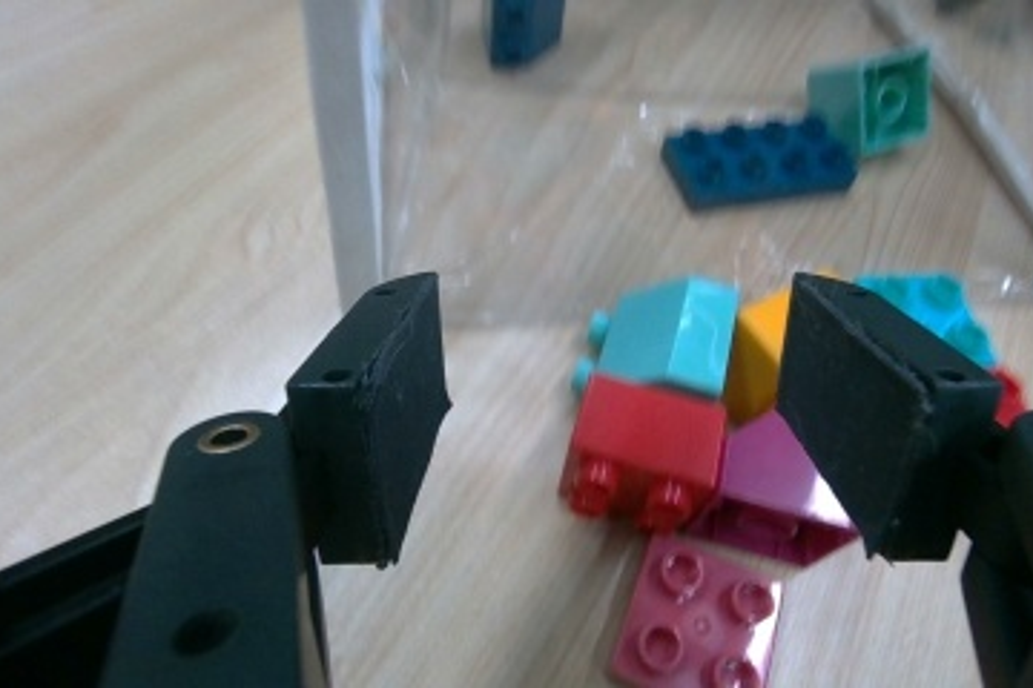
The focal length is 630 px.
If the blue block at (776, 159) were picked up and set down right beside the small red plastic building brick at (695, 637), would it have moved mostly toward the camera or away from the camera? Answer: Toward the camera
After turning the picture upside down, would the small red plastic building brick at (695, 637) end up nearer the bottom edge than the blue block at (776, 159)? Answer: No
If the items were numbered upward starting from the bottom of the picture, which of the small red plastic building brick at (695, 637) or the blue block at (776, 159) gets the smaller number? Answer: The small red plastic building brick
